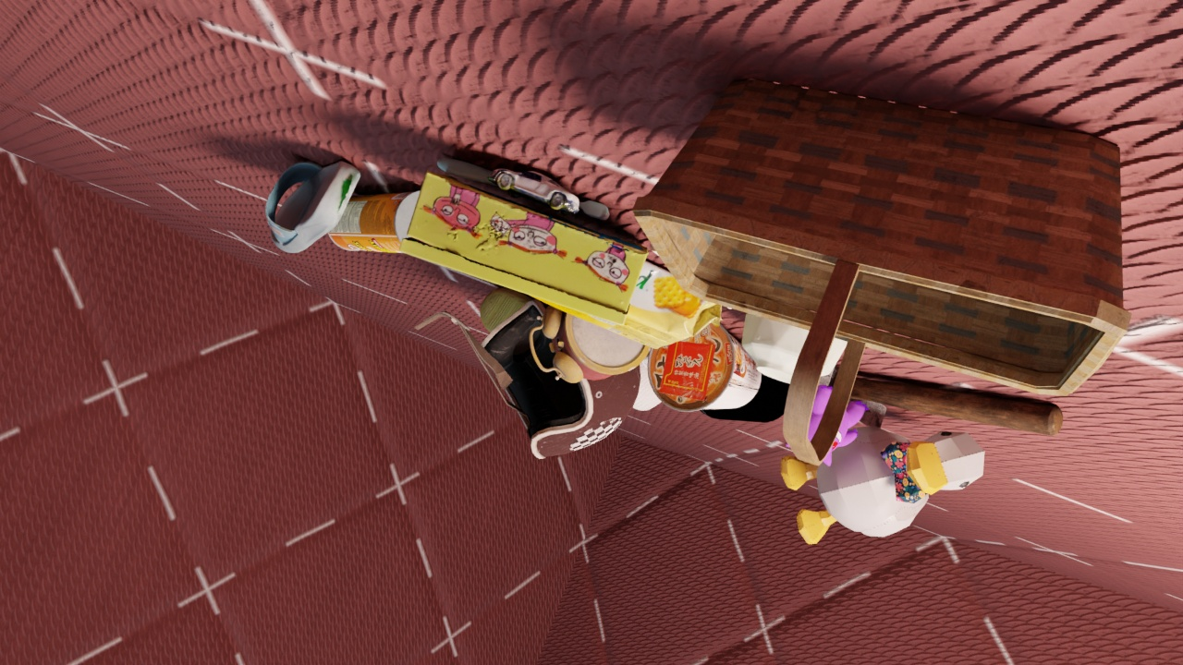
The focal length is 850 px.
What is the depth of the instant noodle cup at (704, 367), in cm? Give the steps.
Edge pixels: (648, 375), (761, 375)
Real size parallel to the image plane ≈ 14.8 cm
Apparent size = 761 - 648 = 113 px
Depth = focal length · real size / apparent size = 850 · 14.8 / 113 = 111.3 cm
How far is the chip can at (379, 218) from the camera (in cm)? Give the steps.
Edge pixels: (331, 230), (407, 230)
Real size parallel to the image plane ≈ 9.6 cm
Apparent size = 407 - 331 = 76 px
Depth = focal length · real size / apparent size = 850 · 9.6 / 76 = 107.4 cm
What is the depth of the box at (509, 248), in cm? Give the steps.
Edge pixels: (413, 210), (633, 289)
Real size parallel to the image plane ≈ 22.6 cm
Apparent size = √((633 - 413)² + (289 - 210)²) = 234 px
Depth = focal length · real size / apparent size = 850 · 22.6 / 234 = 82.1 cm
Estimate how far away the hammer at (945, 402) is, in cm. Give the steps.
Edge pixels: (855, 382), (1062, 421)
Real size parallel to the image plane ≈ 24.8 cm
Apparent size = √((1062 - 855)² + (421 - 382)²) = 211 px
Depth = focal length · real size / apparent size = 850 · 24.8 / 211 = 99.9 cm
